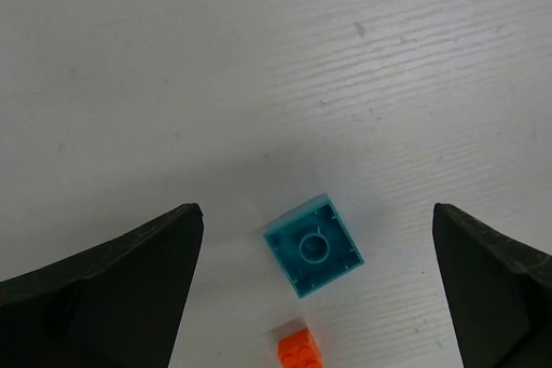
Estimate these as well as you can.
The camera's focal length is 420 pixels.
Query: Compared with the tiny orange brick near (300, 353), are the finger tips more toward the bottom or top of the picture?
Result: Top.
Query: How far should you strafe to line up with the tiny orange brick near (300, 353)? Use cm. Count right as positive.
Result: -0.8
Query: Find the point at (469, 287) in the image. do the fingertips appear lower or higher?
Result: Higher.
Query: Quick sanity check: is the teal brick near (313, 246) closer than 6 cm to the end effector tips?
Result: Yes.
